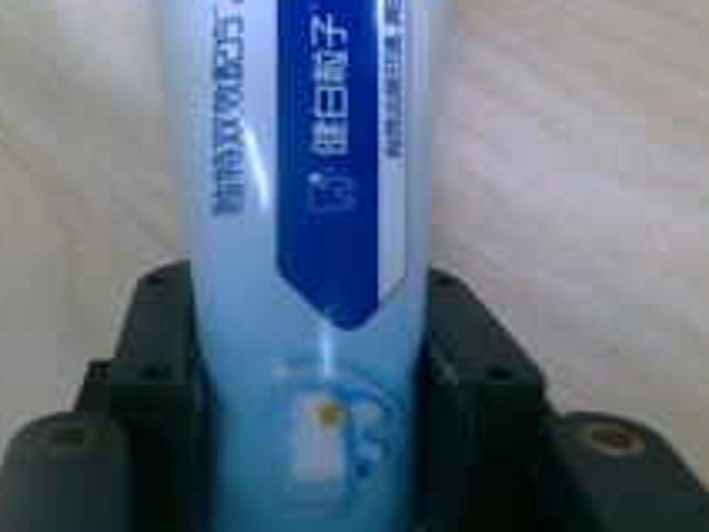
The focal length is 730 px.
Query: checking depth order, pixel (697, 339) or pixel (396, 473) nearer the camera?
Result: Pixel (396, 473).
Query: what is distance between the toothpaste tube @ (309, 128) and pixel (158, 205)
Result: 5.1 centimeters.
Query: Which of pixel (142, 168) and the toothpaste tube @ (309, 128) is at the greater distance from the camera?
Result: Pixel (142, 168).
